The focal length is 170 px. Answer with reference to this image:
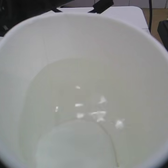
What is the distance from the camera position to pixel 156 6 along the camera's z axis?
169.5 centimetres

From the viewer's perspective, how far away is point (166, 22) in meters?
0.382

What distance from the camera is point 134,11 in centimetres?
48.3

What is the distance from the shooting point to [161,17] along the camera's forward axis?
157.4 cm
